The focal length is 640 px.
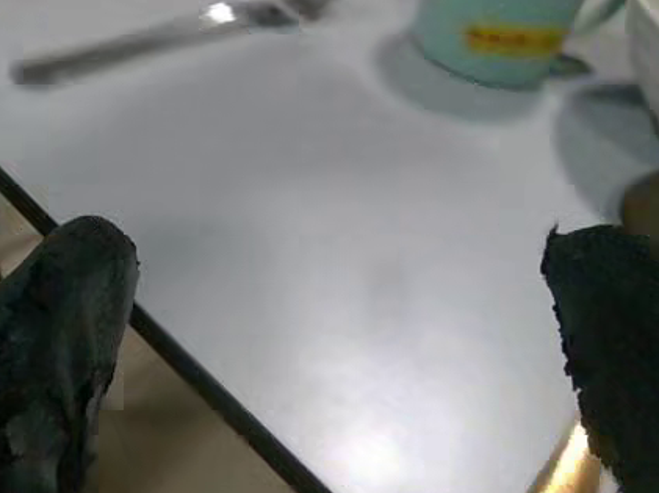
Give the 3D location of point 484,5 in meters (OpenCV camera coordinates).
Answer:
(0.075, -0.117, 0.304)

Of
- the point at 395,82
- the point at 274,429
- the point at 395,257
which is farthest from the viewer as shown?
the point at 395,82

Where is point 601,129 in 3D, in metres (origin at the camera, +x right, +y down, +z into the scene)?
(0.133, -0.058, 0.315)

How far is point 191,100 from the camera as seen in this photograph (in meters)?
0.285

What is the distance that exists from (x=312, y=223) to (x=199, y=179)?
49 mm

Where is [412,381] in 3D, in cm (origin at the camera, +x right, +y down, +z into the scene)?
(2.6, 4.3, 21.0)

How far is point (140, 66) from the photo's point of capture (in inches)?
11.62

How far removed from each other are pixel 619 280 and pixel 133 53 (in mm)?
273

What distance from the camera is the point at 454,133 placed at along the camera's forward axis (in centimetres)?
29.6

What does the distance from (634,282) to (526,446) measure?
0.446 feet

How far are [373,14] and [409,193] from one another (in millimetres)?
142

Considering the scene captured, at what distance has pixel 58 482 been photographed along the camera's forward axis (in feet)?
0.233

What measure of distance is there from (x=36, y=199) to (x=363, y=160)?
13.3 cm

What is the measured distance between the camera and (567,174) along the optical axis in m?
0.289

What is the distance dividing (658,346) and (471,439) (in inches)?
5.35

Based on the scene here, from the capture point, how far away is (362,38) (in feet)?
1.110

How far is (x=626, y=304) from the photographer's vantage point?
80mm

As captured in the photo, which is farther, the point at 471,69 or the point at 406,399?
the point at 471,69

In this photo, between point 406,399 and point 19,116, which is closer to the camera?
point 406,399

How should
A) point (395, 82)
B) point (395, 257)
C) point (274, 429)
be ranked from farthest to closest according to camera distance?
point (395, 82) > point (395, 257) > point (274, 429)

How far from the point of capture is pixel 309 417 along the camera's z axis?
196 mm

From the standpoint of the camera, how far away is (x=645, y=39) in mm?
270

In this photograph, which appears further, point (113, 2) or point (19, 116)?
point (113, 2)
